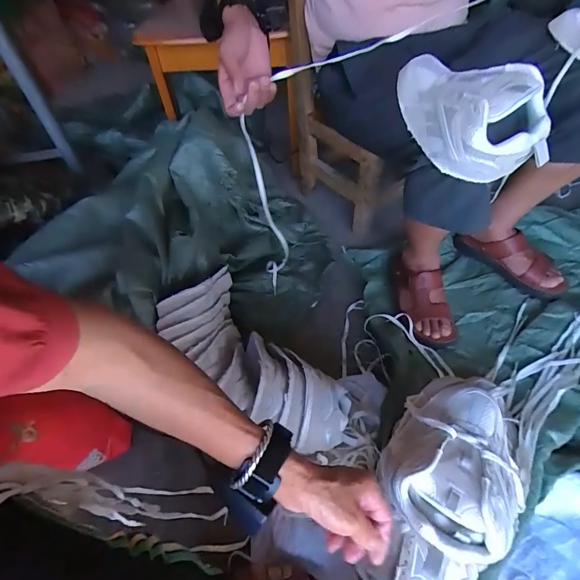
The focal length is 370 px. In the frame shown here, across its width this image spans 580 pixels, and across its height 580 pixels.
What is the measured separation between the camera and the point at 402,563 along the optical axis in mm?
476

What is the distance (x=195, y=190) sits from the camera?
3.740 feet

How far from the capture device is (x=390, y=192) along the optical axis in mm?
1040

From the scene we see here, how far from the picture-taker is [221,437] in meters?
0.308

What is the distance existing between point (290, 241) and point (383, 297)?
41.6 centimetres

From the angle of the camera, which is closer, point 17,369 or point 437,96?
point 17,369

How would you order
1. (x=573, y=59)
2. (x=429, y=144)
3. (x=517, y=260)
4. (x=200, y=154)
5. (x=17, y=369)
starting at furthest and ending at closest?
(x=200, y=154), (x=517, y=260), (x=573, y=59), (x=429, y=144), (x=17, y=369)

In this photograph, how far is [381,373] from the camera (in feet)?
2.552

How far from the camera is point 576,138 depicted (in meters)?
0.687

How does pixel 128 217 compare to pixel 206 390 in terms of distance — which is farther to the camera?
pixel 128 217

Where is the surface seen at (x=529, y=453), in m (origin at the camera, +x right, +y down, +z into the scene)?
(0.405, 0.276, 0.617)

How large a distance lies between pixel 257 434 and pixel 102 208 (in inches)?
37.96

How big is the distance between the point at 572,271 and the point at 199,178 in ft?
3.564

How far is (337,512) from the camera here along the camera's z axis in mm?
317

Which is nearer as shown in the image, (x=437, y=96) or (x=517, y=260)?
(x=437, y=96)

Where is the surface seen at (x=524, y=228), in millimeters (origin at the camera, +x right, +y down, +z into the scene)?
(698, -183, 1090)

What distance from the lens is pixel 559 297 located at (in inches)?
34.93

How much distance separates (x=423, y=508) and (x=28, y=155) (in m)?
2.002

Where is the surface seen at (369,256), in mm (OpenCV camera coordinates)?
(237, -100, 1090)

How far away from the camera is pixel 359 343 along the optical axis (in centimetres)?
86.2

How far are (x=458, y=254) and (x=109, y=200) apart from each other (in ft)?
3.448

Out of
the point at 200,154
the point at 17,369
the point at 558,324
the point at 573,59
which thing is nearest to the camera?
the point at 17,369

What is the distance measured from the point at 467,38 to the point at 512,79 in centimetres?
52.7
